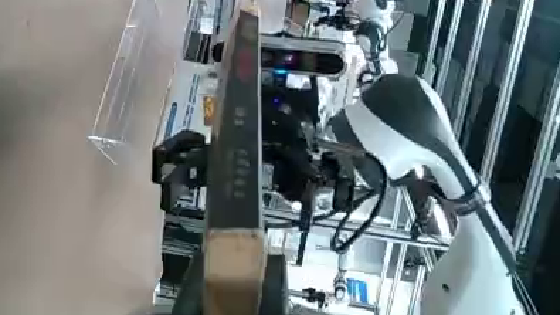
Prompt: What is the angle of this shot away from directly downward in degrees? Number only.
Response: 88

